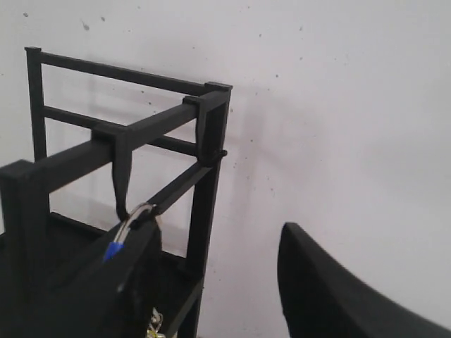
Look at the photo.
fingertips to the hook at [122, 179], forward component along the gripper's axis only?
Measured along the approach axis, the fingertips are short of the hook at [122, 179] by 0.054 m.

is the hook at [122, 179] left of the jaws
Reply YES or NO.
YES

